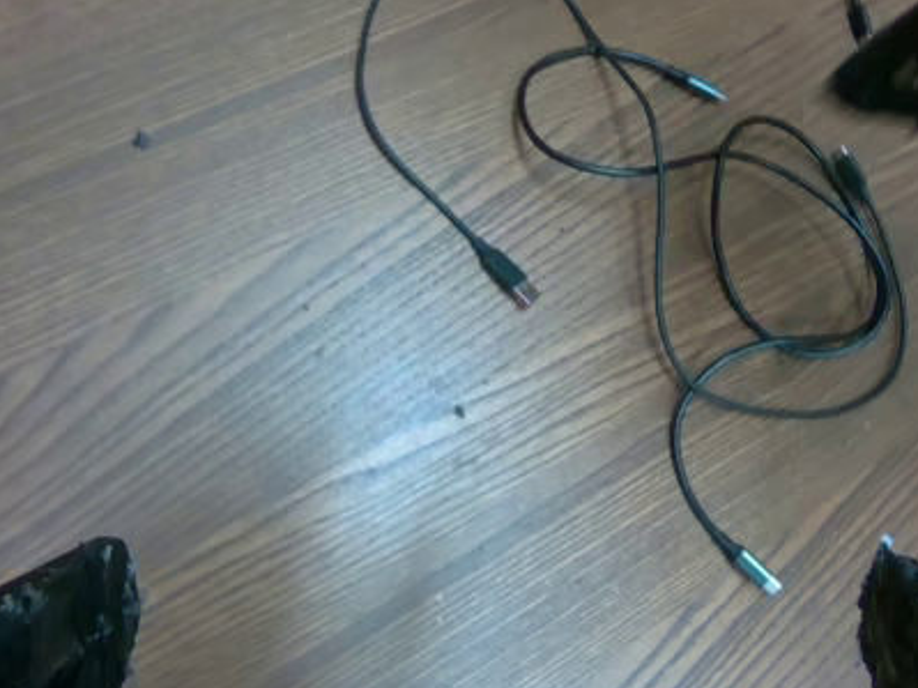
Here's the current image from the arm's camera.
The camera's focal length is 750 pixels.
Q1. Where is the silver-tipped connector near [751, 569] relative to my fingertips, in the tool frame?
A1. right by 13.8 cm / down by 24.5 cm / forward by 25.1 cm

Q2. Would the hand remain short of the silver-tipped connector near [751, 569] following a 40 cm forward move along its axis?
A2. no

